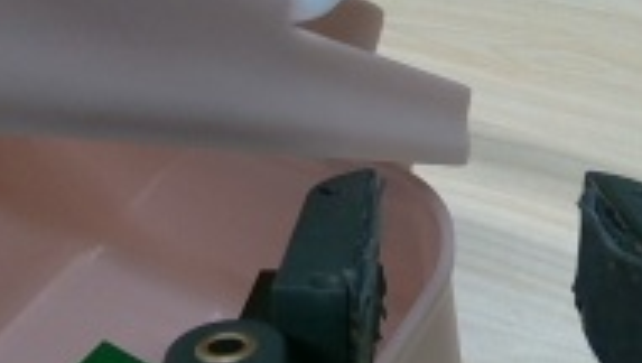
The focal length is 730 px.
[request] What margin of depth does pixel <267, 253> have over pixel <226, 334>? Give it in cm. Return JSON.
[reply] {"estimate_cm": 19.4}
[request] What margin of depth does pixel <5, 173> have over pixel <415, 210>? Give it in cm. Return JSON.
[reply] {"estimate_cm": 13.0}
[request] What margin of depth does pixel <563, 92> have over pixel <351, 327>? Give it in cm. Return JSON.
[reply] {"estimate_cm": 28.5}
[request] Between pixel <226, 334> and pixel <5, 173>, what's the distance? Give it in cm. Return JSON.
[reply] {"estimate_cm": 26.2}
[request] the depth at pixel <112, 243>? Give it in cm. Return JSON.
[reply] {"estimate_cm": 34.8}
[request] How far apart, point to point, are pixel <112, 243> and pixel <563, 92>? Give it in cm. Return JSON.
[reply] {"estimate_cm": 22.9}
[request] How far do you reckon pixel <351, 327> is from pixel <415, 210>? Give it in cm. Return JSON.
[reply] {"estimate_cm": 10.6}
